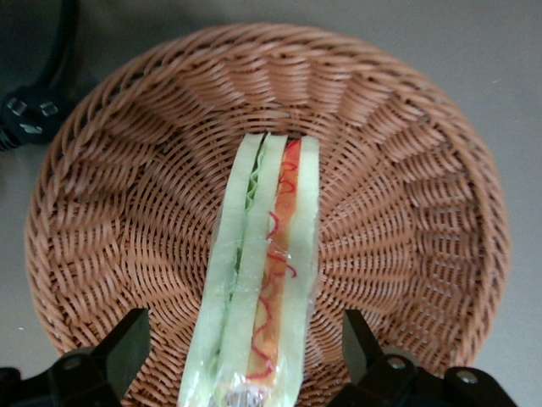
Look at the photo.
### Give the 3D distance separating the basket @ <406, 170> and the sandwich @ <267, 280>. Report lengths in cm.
12.8

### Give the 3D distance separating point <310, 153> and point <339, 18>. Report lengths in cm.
9.5

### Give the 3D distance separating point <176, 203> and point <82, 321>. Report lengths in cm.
10.2

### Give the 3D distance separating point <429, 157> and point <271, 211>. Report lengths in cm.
10.4

